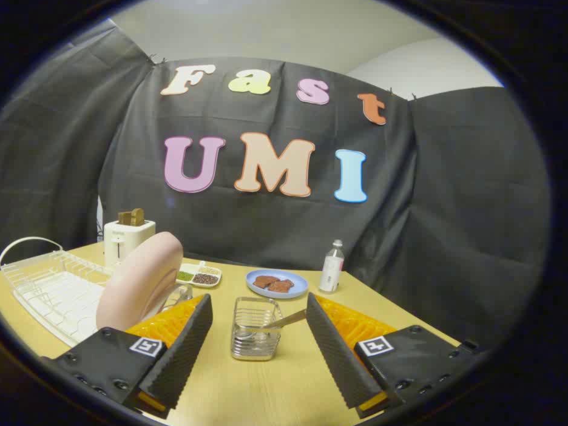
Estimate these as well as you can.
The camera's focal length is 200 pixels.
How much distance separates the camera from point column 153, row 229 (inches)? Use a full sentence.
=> The z-distance from the camera to point column 153, row 229 is 22.0 inches.
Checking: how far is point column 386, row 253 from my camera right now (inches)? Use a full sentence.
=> The z-distance from the camera to point column 386, row 253 is 40.1 inches.
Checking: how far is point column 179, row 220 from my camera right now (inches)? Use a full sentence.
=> Seen from the camera, point column 179, row 220 lies at a depth of 33.0 inches.
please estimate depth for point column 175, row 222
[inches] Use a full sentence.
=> The picture puts point column 175, row 222 at a depth of 32.8 inches.
